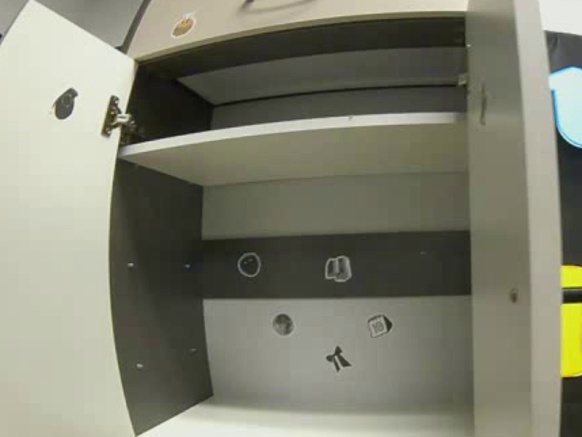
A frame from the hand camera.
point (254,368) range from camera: 29 in
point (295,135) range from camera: 20 in
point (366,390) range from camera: 27 in
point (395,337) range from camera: 26 in
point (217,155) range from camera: 24 in
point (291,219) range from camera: 30 in
